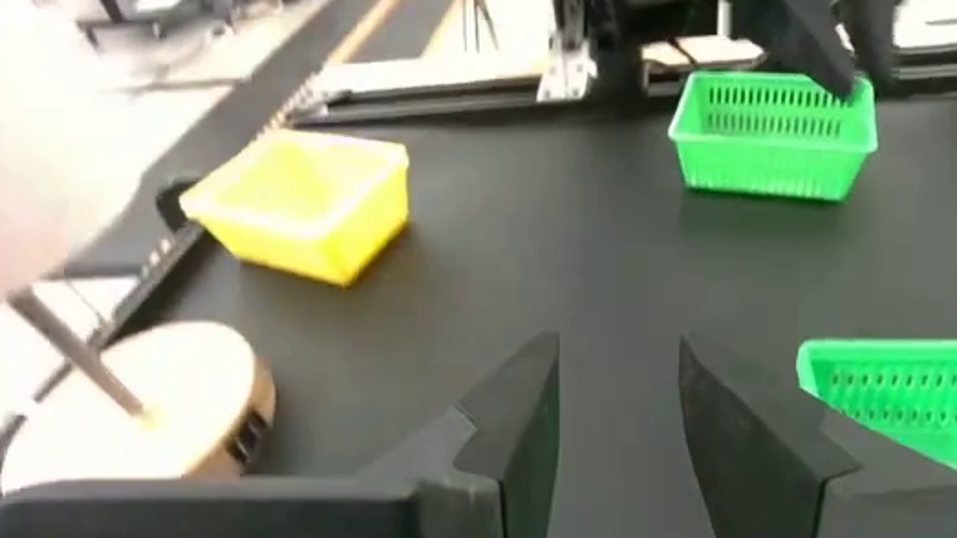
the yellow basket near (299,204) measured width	0.174 m
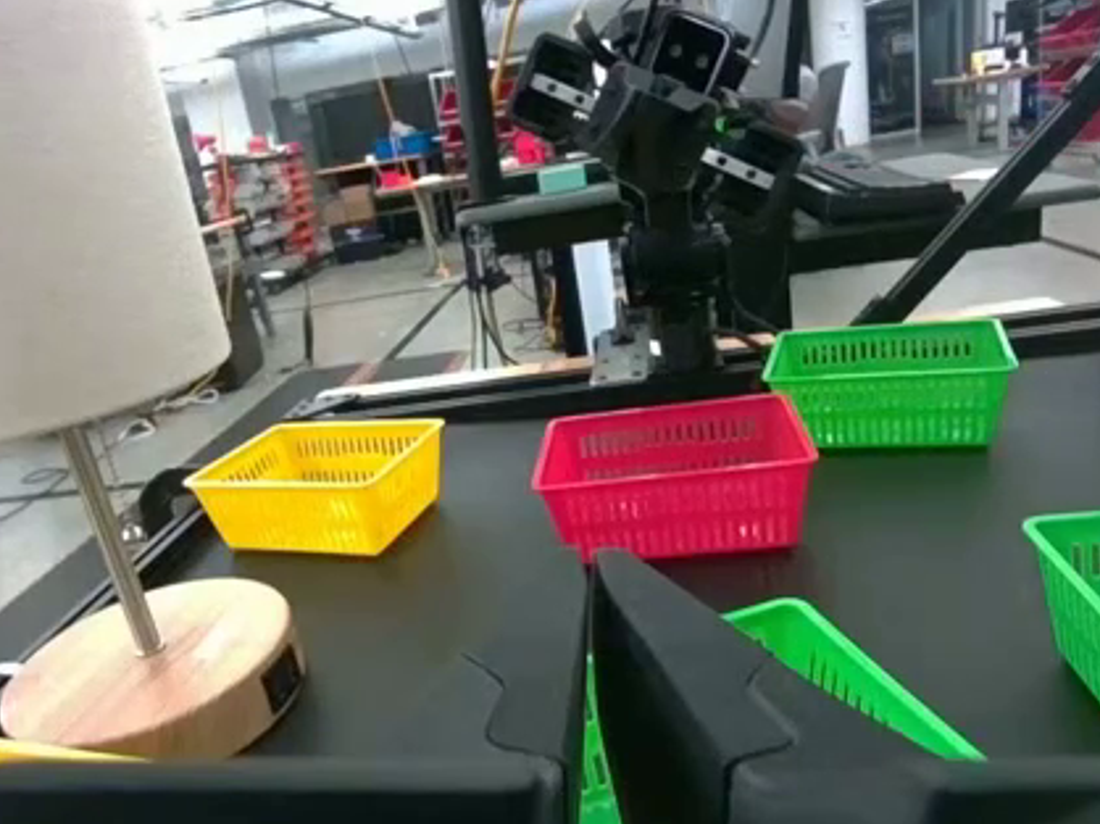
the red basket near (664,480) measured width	0.153 m
